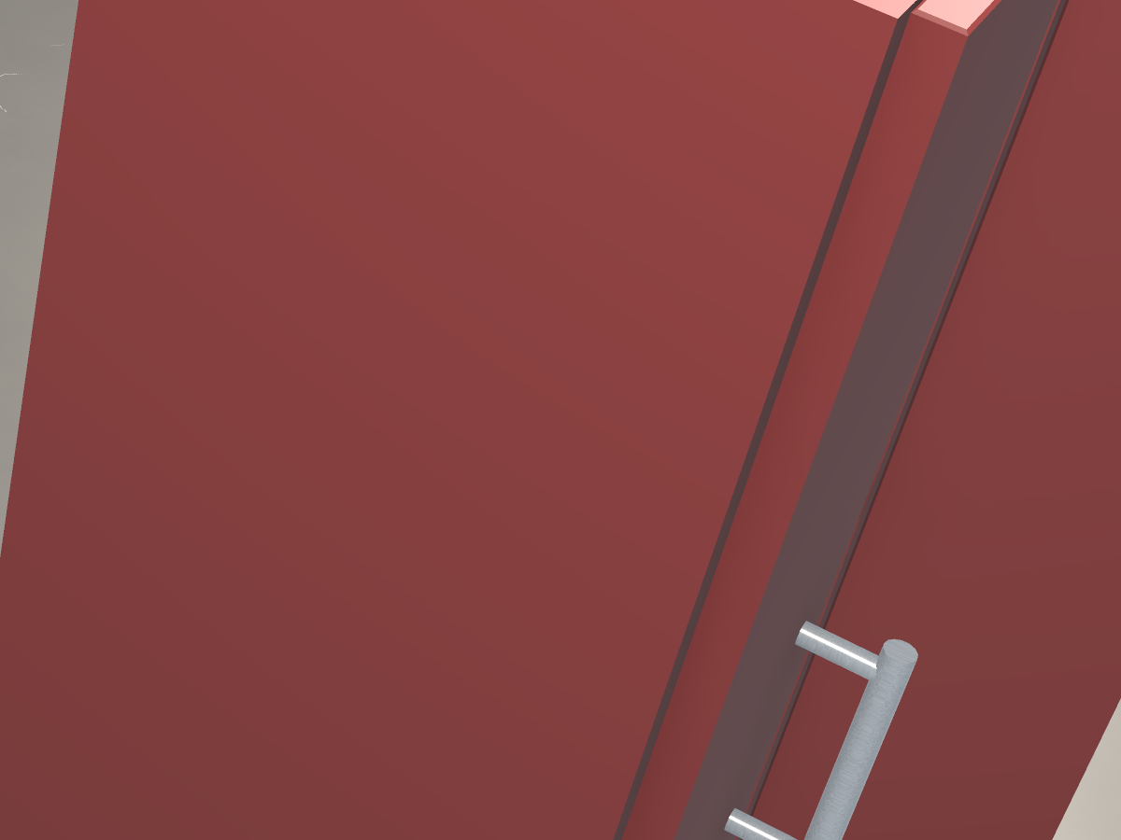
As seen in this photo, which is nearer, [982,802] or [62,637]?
[62,637]

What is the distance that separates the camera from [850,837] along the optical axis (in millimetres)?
1001

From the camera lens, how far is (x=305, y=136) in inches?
24.88

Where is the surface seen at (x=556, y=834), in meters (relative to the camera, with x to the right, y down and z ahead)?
(-0.001, 0.117, 0.701)

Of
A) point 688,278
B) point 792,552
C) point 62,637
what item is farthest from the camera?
point 62,637

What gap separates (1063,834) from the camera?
1.207 m

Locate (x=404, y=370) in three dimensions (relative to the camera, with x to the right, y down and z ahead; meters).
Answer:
(-0.041, -0.013, 0.651)

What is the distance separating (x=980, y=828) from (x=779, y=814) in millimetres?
81

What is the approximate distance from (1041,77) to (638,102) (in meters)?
0.264

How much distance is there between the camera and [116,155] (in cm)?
66.1

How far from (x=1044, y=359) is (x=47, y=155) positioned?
2.622 ft

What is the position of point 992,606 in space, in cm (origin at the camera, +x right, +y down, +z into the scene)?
(16.2, 7.0, 93.2)

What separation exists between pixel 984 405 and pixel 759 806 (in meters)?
0.207

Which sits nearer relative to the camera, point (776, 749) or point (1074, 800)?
point (776, 749)

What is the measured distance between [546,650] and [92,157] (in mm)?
180

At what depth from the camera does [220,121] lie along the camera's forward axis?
2.104 ft

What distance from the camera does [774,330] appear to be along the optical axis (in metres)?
0.599

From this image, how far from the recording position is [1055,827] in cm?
99.4

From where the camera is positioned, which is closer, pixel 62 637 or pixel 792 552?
pixel 792 552

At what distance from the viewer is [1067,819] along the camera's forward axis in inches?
47.92

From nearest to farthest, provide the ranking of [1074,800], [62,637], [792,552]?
1. [792,552]
2. [62,637]
3. [1074,800]

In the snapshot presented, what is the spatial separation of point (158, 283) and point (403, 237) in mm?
81

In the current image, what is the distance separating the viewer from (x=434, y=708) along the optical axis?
70.0 cm
